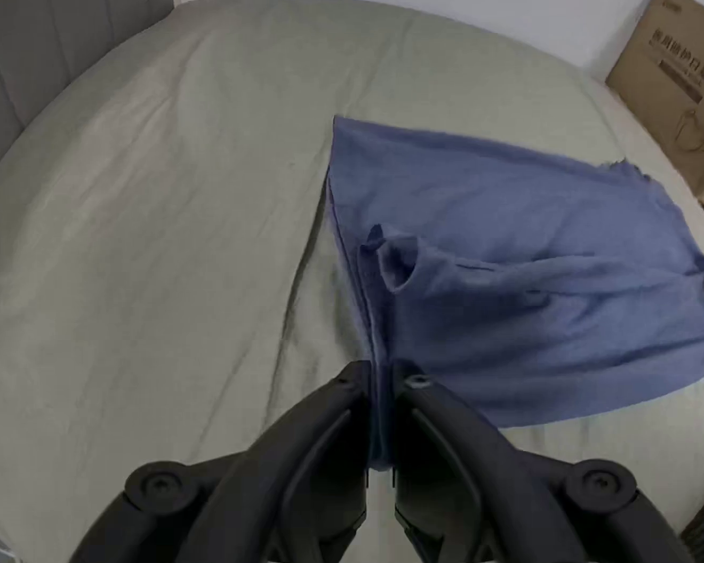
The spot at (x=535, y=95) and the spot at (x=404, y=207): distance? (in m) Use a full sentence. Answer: Measured in 3D, the distance from the spot at (x=535, y=95) to the spot at (x=404, y=207) is 0.447 metres.
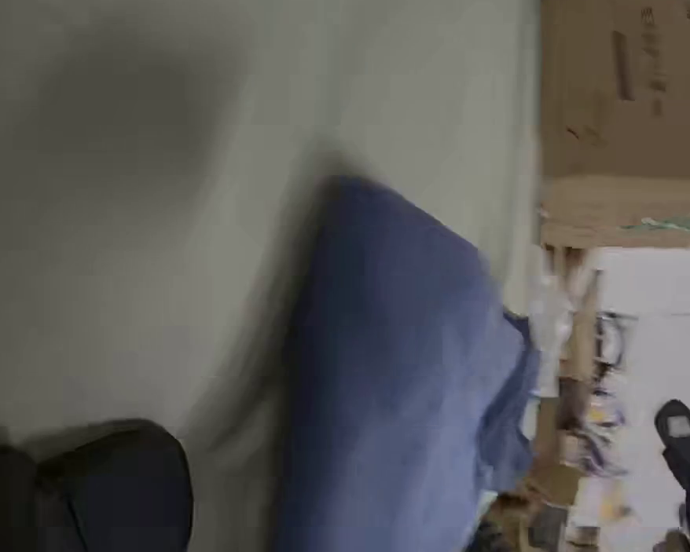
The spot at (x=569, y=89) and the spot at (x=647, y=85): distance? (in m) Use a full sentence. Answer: Measured in 3D, the distance from the spot at (x=569, y=89) to the spot at (x=647, y=85) is 0.187 metres.
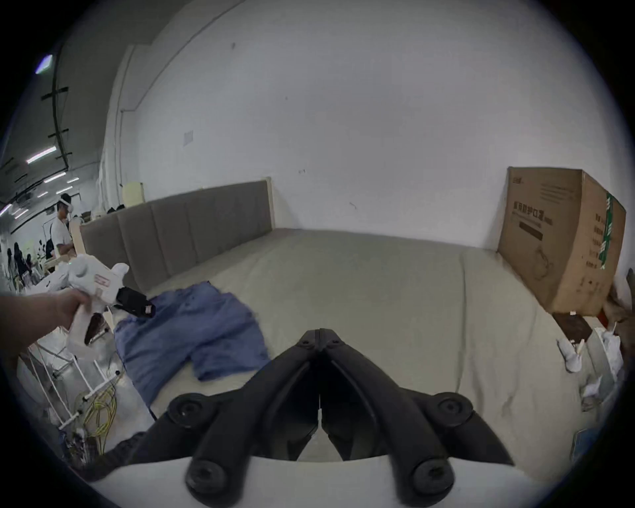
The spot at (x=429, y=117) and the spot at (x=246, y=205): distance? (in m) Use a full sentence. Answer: Measured in 3D, the distance from the spot at (x=429, y=117) to the spot at (x=246, y=205) is 1.165 metres.
